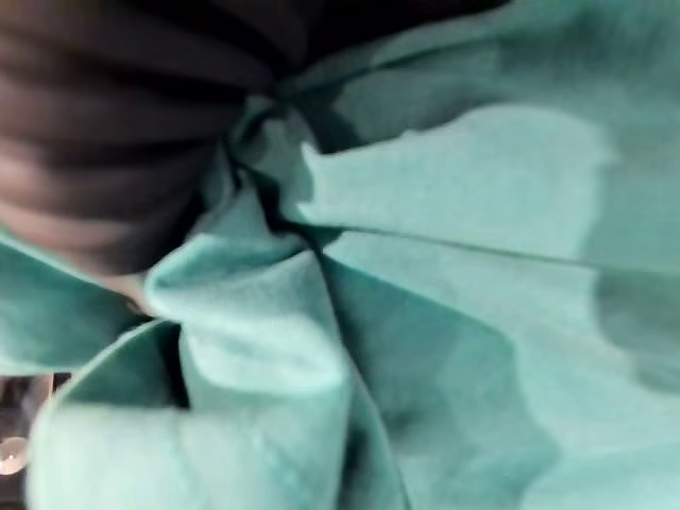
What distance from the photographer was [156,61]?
2.14 inches

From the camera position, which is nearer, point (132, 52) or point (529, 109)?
point (132, 52)

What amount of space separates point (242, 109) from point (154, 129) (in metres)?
0.018

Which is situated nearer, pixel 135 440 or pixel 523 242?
pixel 135 440

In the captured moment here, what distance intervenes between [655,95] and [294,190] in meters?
0.081

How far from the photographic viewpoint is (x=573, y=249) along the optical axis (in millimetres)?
73

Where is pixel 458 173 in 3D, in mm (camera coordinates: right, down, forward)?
(27, -21, 70)

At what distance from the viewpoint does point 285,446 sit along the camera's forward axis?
1.99 inches

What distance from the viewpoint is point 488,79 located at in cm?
7.8

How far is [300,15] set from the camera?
0.065 metres

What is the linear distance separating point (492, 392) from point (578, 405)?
20mm

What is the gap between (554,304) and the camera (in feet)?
0.246

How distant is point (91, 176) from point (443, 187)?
67mm

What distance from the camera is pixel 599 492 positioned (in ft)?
0.261

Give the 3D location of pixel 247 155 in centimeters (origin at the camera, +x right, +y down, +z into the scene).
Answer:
(-1.9, -2.6, 7.4)

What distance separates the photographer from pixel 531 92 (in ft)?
0.253

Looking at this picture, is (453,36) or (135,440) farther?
(453,36)

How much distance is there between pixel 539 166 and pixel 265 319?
65 mm

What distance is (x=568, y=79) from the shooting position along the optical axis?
77mm

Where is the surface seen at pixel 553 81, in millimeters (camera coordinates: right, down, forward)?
(51, -45, 77)
